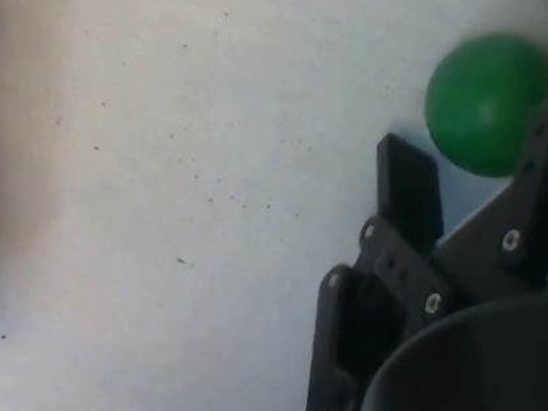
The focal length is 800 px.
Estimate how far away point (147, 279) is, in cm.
32.9
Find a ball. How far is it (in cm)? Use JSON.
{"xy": [487, 106], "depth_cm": 22.7}
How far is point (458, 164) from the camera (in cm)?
24.6
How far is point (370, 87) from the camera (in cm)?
26.9
